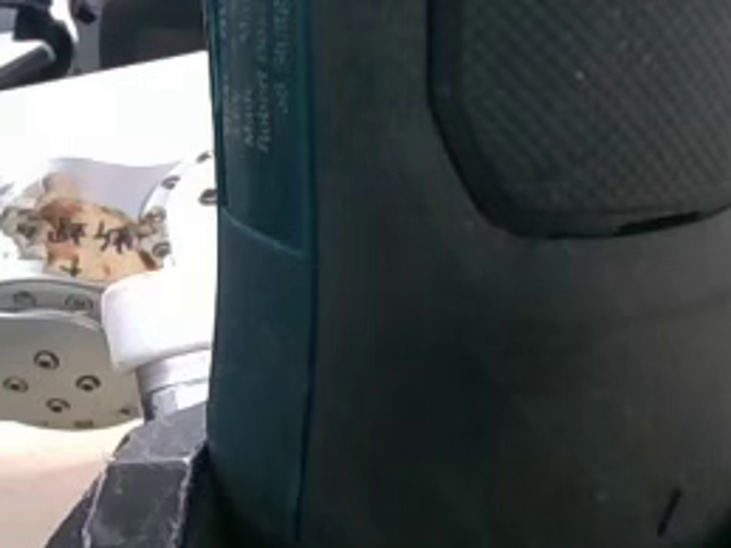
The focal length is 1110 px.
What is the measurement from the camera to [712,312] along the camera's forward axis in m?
0.067

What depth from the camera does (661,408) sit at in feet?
0.220

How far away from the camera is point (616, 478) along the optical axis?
0.220ft

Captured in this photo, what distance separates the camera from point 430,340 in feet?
0.209

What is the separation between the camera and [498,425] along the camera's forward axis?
65 millimetres

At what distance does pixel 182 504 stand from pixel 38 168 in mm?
211

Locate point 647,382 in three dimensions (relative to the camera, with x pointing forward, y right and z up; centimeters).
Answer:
(6.6, 1.7, -0.6)

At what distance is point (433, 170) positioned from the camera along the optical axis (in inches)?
2.42

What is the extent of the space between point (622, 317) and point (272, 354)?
0.021 m

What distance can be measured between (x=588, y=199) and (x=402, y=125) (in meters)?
0.011

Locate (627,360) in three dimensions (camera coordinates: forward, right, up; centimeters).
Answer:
(6.5, 1.5, -0.5)

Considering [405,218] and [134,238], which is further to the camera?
[134,238]

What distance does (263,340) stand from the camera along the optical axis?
2.73 inches

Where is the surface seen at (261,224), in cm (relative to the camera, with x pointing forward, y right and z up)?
(6.7, -0.6, 0.3)

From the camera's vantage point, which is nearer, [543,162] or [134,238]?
[543,162]

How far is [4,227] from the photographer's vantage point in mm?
258

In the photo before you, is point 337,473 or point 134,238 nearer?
point 337,473

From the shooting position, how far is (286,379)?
0.225 ft

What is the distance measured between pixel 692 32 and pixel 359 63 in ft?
0.061
